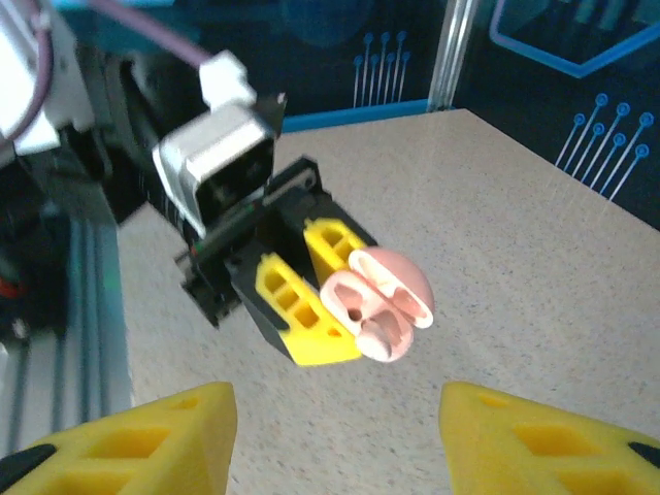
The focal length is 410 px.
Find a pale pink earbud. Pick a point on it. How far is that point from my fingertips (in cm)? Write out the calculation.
Where the fingertips would meet: at (337, 401), depth ~ 9.3 cm
Pale pink earbud: at (382, 298), depth ~ 18.6 cm
Ahead = object depth - fingertip depth = 18.6 - 9.3 = 9.3 cm
Right of the fingertips ~ 2.2 cm
Down from the fingertips ~ -1.3 cm
Total distance = sqrt(ahead**2 + right**2 + down**2) = sqrt(9.3**2 + 2.2**2 + (-1.3)**2) = 9.6 cm
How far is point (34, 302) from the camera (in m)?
0.401
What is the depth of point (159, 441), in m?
0.069
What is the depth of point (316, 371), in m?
0.378
